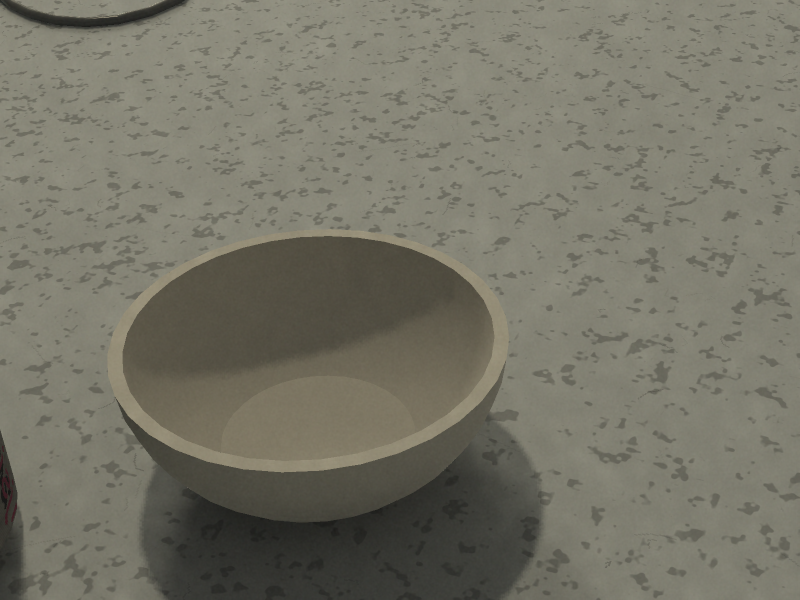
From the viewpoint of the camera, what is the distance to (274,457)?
269 mm

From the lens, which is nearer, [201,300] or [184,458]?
[184,458]

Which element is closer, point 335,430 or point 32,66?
point 335,430

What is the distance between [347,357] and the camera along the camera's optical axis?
11.51 inches

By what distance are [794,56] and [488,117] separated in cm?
11.5

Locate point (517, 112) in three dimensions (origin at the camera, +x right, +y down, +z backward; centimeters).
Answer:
(3.8, -6.1, -40.7)

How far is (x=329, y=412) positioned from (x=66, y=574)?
6.6 centimetres

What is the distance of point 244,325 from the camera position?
0.29m

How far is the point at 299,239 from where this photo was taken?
0.949 feet

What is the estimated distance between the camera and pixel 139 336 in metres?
0.27

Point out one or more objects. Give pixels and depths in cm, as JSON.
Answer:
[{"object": "bowl", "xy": [310, 371], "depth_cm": 29.2}]

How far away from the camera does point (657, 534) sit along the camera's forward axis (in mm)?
252

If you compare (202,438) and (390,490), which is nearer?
(390,490)

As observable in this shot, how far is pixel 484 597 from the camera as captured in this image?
240mm

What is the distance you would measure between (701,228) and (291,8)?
209 millimetres

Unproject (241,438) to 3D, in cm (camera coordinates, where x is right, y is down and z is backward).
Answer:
(-3.5, 3.0, -27.4)

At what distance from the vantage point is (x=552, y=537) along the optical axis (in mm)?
253

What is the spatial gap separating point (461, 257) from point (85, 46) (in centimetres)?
19.9
